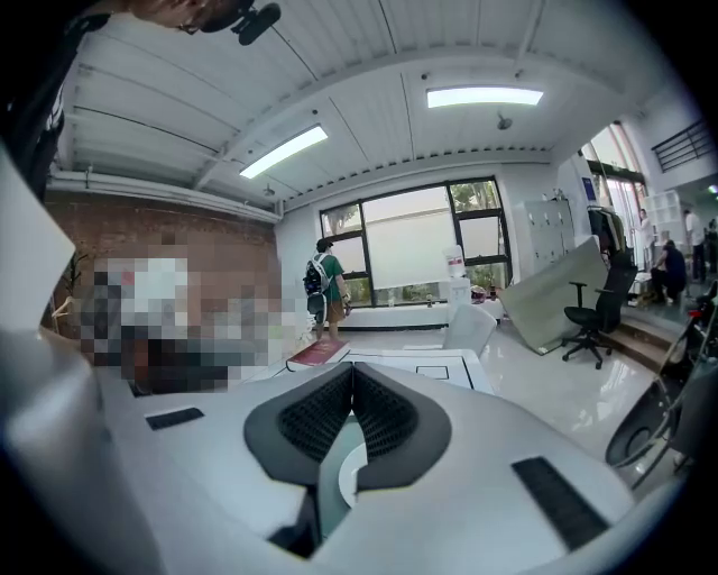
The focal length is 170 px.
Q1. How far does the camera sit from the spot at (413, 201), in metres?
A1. 2.991 m.

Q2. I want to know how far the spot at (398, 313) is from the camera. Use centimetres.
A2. 294.2 cm.

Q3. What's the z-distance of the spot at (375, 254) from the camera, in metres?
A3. 3.341 m.

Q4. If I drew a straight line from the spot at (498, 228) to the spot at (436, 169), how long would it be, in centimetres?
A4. 155.0 cm.

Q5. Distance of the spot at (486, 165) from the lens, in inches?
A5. 86.0 in.

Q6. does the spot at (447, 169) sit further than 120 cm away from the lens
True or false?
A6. True.

